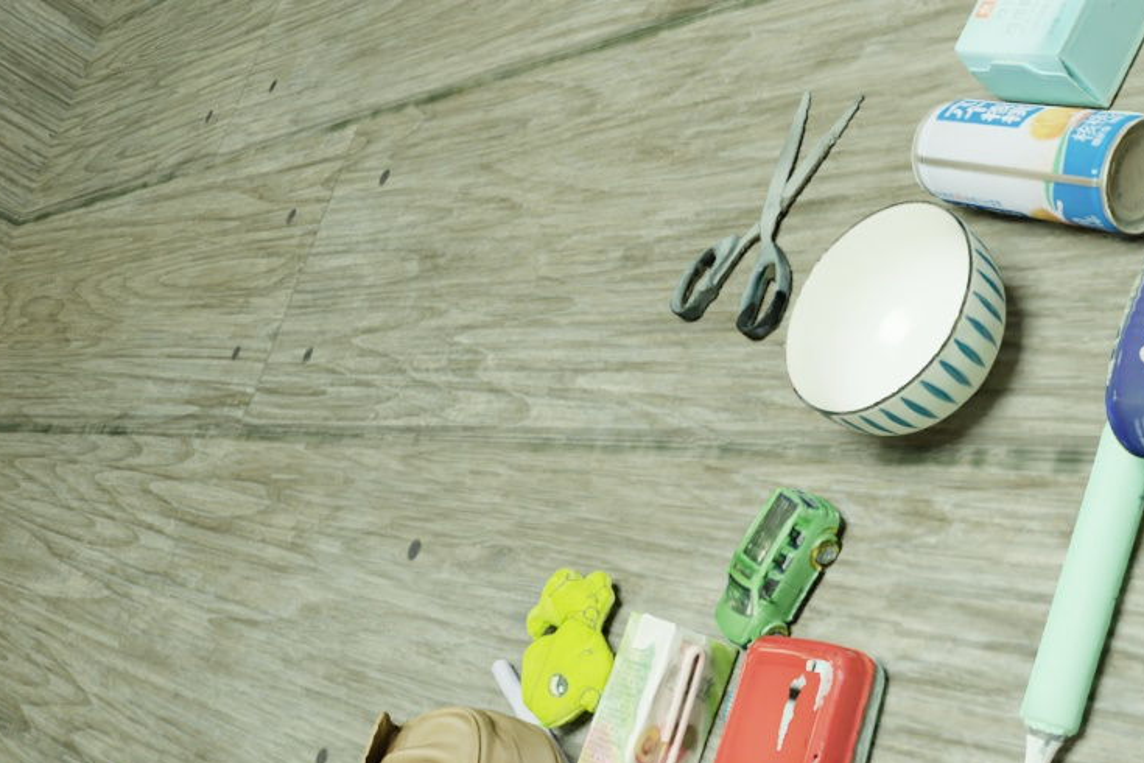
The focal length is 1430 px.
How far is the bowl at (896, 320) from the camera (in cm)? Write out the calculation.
Opposite edges: (899, 203), (899, 435)
Physical size across the line of sight ≈ 11.6 cm
Apparent size = 435 − 203 = 232 px
Depth = focal length × physical size ÷ apparent size = 1430 × 11.6 ÷ 232 = 71.5 cm
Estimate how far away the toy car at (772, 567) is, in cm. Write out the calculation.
Opposite edges: (822, 497), (730, 641)
Physical size across the line of sight ≈ 9.0 cm
Apparent size = √((822 − 730)² + (641 − 497)²) = 171 px
Depth = focal length × physical size ÷ apparent size = 1430 × 9.0 ÷ 171 = 75.3 cm
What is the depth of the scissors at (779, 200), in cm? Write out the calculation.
Opposite edges: (855, 100), (768, 336)
Physical size across the line of sight ≈ 15.4 cm
Apparent size = √((855 − 768)² + (336 − 100)²) = 252 px
Depth = focal length × physical size ÷ apparent size = 1430 × 15.4 ÷ 252 = 87.4 cm
